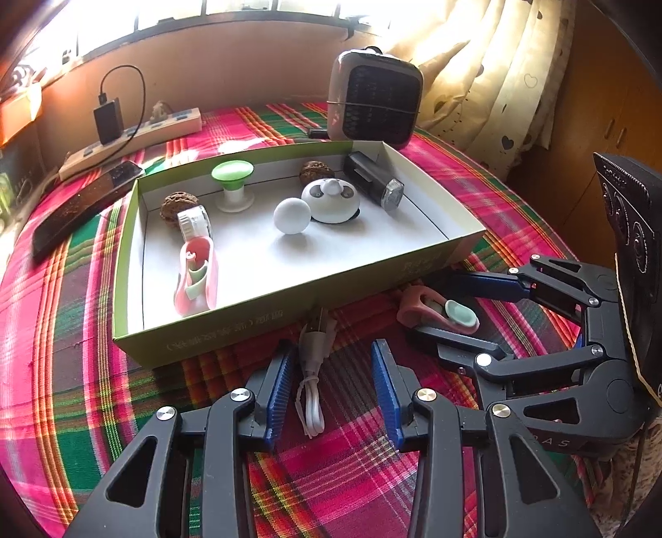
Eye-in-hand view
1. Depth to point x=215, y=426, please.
approximately 62mm
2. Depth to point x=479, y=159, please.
approximately 725mm
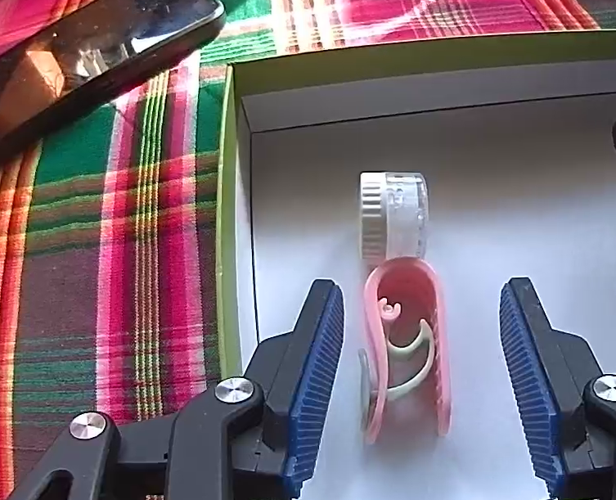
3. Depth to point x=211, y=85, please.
approximately 204mm
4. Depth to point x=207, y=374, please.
approximately 147mm
